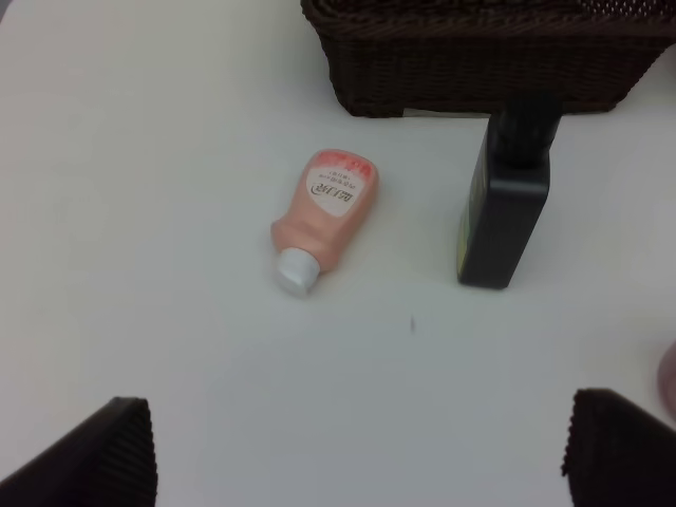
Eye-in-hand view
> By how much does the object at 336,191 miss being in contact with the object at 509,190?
6.2 cm.
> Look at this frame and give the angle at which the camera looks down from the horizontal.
55°.
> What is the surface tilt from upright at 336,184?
89°.
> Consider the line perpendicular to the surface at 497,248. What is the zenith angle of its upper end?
87°.
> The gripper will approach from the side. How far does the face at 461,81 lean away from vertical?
8°.
